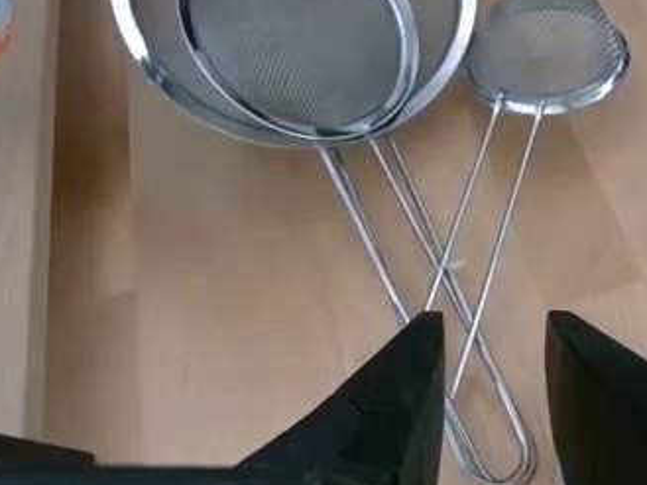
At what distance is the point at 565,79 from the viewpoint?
285 millimetres

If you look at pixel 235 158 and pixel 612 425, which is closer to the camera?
pixel 612 425

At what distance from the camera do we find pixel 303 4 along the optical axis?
315 millimetres

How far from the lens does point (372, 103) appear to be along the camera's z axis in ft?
1.02

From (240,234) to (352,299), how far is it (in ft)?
0.23

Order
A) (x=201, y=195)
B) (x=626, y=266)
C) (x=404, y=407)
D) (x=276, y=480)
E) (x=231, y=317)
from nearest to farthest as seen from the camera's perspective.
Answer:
(x=276, y=480) → (x=404, y=407) → (x=626, y=266) → (x=231, y=317) → (x=201, y=195)

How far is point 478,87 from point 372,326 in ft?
0.41

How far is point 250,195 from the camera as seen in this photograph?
1.137 feet

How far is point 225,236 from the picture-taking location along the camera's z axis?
1.111ft

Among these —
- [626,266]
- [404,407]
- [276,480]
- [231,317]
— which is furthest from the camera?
[231,317]

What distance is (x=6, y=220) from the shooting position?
31.6 cm

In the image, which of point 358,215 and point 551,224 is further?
point 358,215

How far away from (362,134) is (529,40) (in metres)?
0.10

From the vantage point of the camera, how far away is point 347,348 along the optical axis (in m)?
0.29

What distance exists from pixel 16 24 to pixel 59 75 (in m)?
0.05

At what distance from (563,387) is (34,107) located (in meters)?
0.33

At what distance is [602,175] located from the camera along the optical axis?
0.30 meters

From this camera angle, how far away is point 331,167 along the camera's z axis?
0.983 ft

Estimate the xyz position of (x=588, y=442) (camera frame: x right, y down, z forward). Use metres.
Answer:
(0.034, 0.026, 0.079)

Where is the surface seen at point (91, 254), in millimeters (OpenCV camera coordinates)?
(-118, 6, 355)

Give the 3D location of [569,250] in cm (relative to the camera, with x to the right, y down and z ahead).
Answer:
(11.5, 0.4, 28.4)

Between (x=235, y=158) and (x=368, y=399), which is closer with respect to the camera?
(x=368, y=399)
